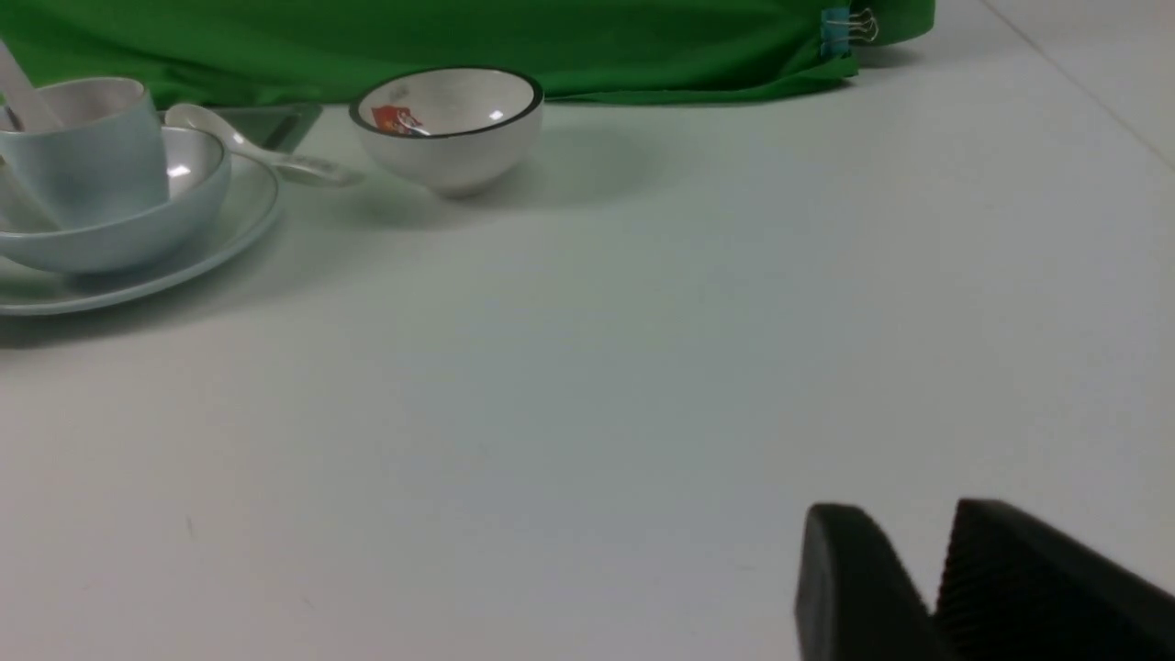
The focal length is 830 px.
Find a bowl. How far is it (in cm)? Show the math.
Position in the image: (463, 148)
Opposite edges: (359, 140), (539, 125)
Size in the image = √((539 - 359)² + (140 - 125)²) = 181 px
Physical size ≈ 10.0 cm
Depth = focal length · physical size / size in the image = 830 · 10.0 / 181 = 45.9 cm
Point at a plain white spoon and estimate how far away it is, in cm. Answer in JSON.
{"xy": [304, 168], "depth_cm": 52.2}
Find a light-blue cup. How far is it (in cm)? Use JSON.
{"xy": [87, 166], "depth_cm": 39.6}
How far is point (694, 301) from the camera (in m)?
0.406
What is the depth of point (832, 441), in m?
0.326
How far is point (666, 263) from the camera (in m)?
0.436
